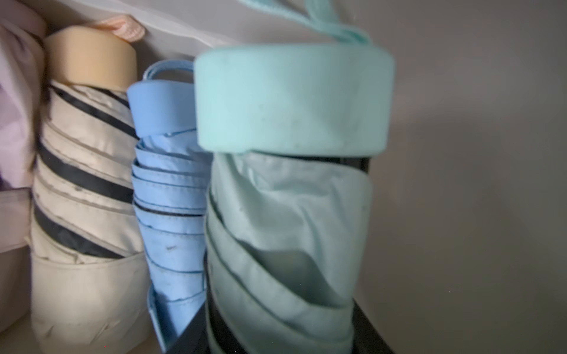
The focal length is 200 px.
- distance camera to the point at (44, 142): 3.5 in
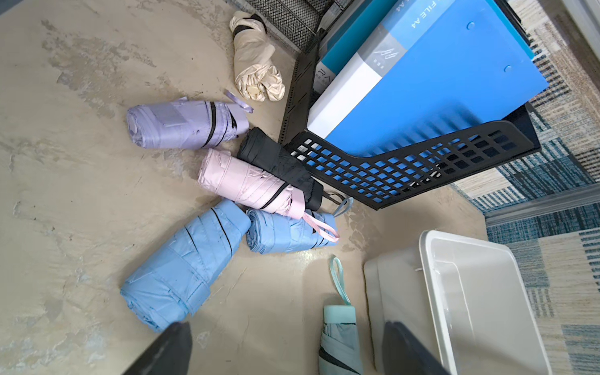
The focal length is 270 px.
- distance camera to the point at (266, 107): 19.5 in
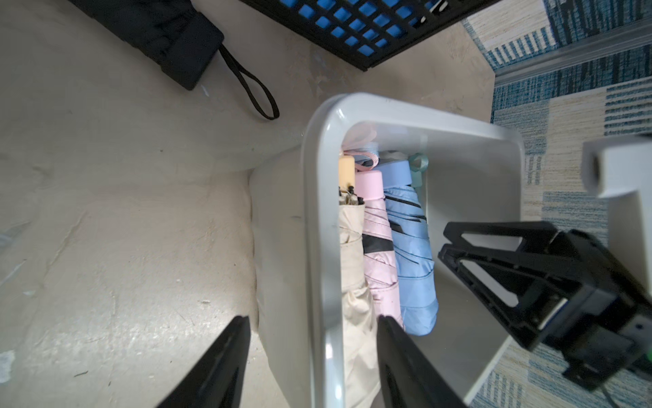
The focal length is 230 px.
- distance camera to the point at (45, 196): 5.6 in
